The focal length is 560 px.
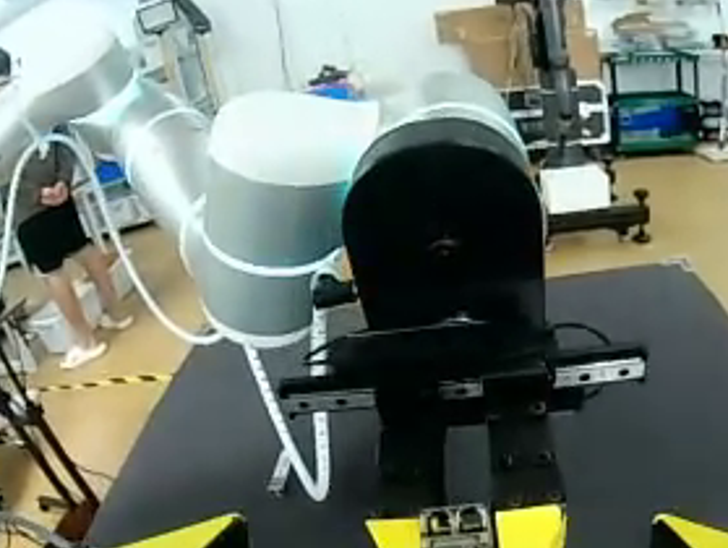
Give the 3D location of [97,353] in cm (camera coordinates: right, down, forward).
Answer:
(-143.6, 37.8, 267.9)

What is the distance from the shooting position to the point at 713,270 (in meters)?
1.92

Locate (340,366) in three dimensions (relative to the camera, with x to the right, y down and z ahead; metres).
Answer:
(-0.009, 0.034, 0.204)

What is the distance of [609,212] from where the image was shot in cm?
223.9

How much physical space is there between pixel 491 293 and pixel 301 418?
0.38 metres

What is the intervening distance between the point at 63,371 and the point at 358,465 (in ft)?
8.99

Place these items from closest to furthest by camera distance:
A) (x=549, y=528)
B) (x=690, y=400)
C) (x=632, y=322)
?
(x=549, y=528) → (x=690, y=400) → (x=632, y=322)

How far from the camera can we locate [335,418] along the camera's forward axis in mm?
536

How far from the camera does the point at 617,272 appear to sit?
0.65 meters

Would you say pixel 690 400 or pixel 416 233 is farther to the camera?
pixel 690 400

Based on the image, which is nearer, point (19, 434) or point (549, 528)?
point (549, 528)

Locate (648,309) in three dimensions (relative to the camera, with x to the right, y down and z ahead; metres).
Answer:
(0.317, 0.035, 0.559)

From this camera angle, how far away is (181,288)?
10.321 ft

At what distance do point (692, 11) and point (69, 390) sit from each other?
4.71 metres

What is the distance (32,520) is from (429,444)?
2.09 meters

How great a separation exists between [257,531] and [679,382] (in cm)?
40.6

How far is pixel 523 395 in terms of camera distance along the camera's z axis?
0.19 meters

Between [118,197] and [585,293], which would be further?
[118,197]

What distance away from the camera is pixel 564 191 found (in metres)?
2.31

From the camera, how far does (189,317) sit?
2.76 metres

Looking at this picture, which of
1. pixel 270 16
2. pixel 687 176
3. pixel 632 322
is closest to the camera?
pixel 632 322

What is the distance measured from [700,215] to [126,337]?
120.50 inches

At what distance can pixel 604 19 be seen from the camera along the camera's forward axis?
3.44m
